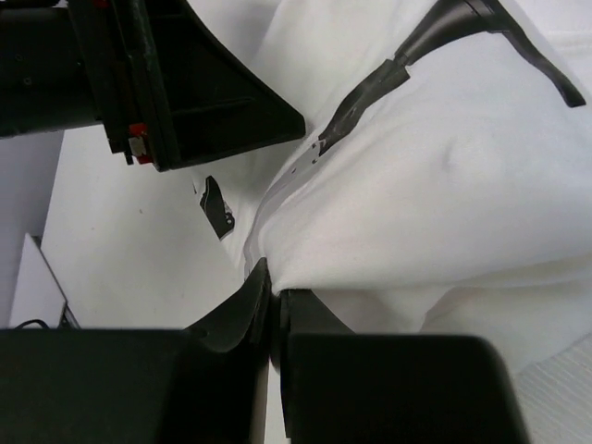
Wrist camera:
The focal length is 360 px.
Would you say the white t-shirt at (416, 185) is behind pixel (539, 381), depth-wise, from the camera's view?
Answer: Nope
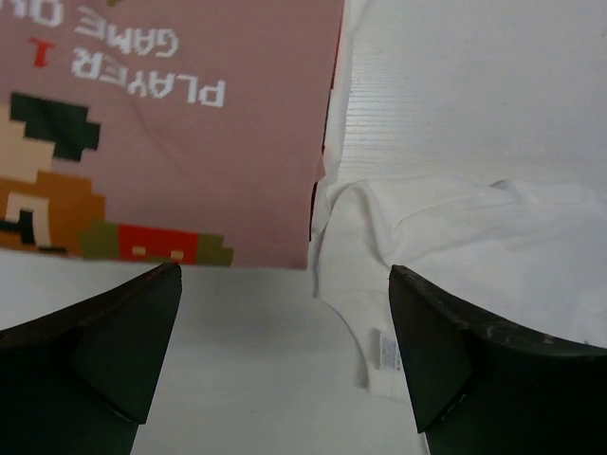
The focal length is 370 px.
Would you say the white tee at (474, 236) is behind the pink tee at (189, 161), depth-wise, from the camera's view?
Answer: Yep
